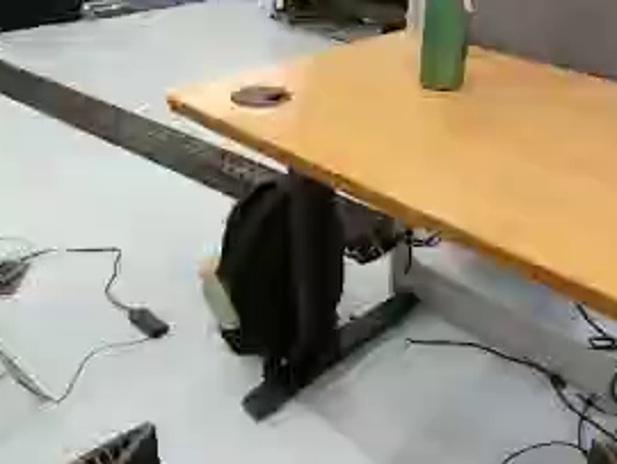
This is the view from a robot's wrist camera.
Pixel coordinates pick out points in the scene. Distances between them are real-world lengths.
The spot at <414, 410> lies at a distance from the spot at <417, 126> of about 70 centimetres.
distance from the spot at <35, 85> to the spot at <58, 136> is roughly 72 centimetres
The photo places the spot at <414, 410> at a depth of 120 centimetres.
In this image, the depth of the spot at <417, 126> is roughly 80 centimetres.
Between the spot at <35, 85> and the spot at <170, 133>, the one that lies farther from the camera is the spot at <35, 85>.
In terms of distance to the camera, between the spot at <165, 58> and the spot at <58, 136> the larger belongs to the spot at <165, 58>.
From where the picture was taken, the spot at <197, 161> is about 236 centimetres away.
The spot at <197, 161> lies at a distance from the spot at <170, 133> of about 32 centimetres.
